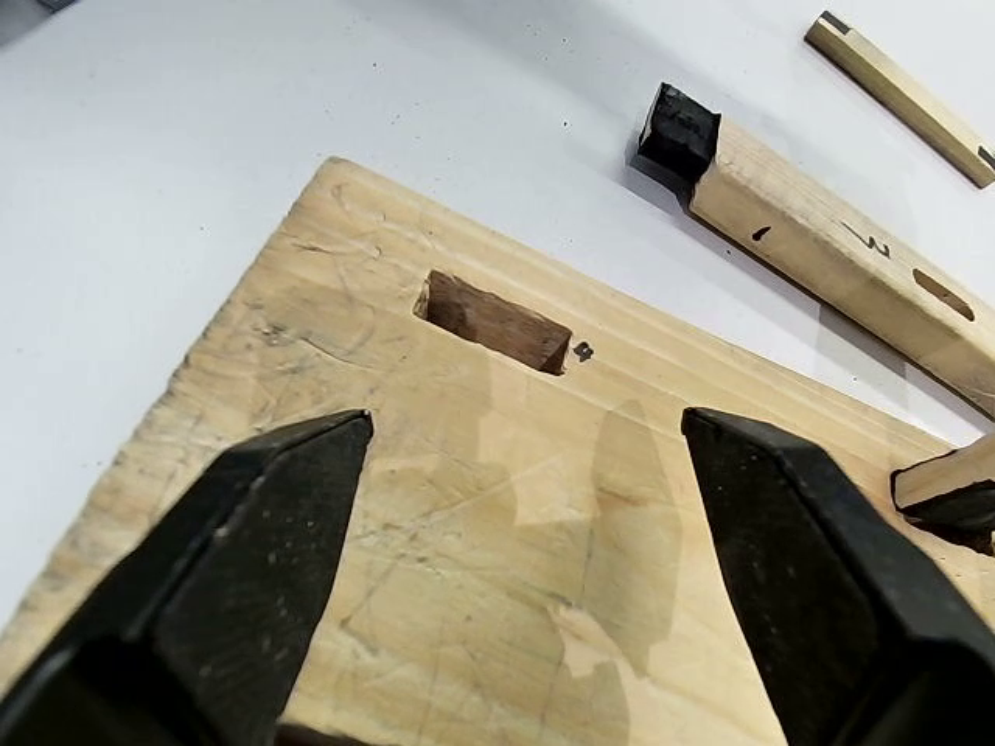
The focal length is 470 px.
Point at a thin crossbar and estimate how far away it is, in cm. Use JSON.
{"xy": [902, 94], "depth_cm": 28.9}
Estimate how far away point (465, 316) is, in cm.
13.3
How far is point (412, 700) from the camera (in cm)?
8.6
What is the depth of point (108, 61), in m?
0.143
